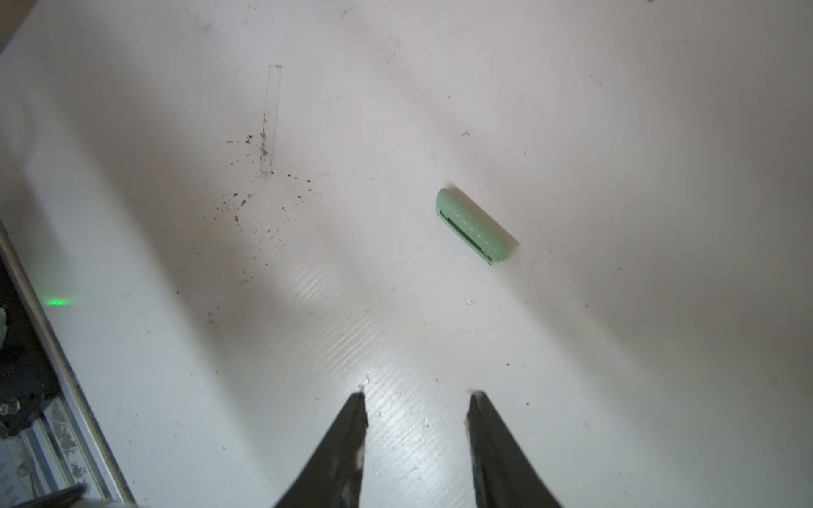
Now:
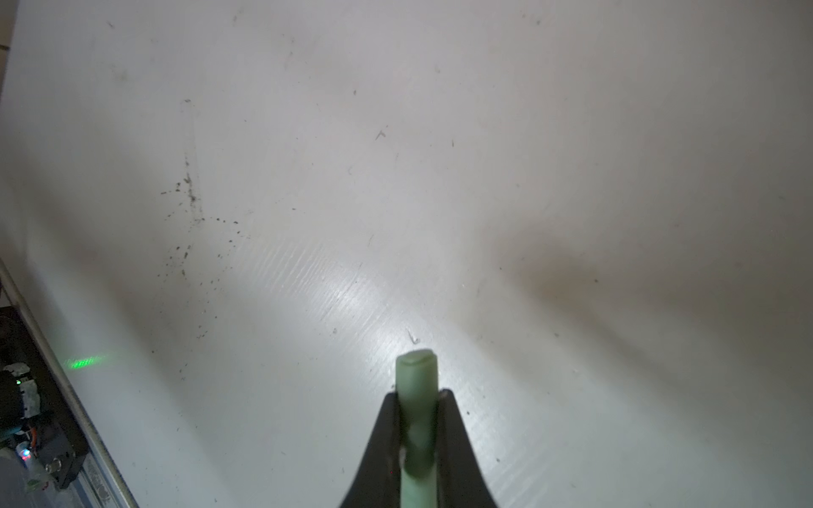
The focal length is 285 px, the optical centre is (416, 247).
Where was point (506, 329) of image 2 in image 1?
[548, 299]
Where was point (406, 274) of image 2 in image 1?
[470, 246]
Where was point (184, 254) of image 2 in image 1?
[242, 201]
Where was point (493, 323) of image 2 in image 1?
[538, 293]
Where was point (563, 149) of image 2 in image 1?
[606, 173]
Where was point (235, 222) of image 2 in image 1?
[308, 181]
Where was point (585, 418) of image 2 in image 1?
[600, 370]
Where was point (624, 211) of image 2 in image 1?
[643, 223]
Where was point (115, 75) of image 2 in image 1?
[197, 24]
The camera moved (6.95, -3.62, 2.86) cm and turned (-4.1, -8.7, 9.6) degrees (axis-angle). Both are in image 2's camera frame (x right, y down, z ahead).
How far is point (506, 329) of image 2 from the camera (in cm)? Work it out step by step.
In image 1: (548, 299)
Lens distortion: small
Without the rotation = (548, 299) rotated by (4.1, 8.7, -9.6) degrees = (609, 254)
Disparity in x = 609 - 506 = 103 px
Pixels from centre = 609 - 416 = 193 px
Depth = (focal length * move right - pixels from centre * move ahead) / disparity = (285 * 6.95 - 193 * 2.86) / 103 = (1980.75 - 551.98) / 103 = 1428.77 / 103 = 13.9 cm
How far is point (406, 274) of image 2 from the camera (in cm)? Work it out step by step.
In image 1: (470, 246)
Lens distortion: small
Without the rotation = (470, 246) rotated by (4.1, 8.7, -9.6) degrees = (514, 212)
Disparity in x = 514 - 406 = 108 px
Pixels from centre = 514 - 416 = 98 px
Depth = (focal length * move right - pixels from centre * move ahead) / disparity = (285 * 6.95 - 98 * 2.86) / 108 = (1980.75 - 280.28) / 108 = 1700.47 / 108 = 15.7 cm
